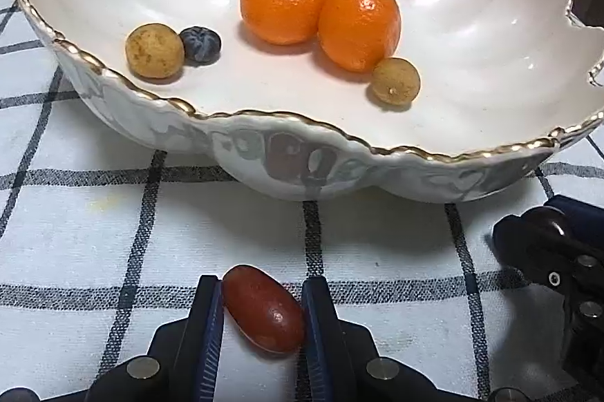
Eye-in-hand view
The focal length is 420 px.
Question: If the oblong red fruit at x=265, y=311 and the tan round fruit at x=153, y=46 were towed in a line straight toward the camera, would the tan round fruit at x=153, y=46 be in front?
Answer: No

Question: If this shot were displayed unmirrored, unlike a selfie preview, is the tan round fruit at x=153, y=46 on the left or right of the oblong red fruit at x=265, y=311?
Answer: Left

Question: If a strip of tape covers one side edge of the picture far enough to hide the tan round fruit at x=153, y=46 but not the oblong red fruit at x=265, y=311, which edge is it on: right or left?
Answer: Left

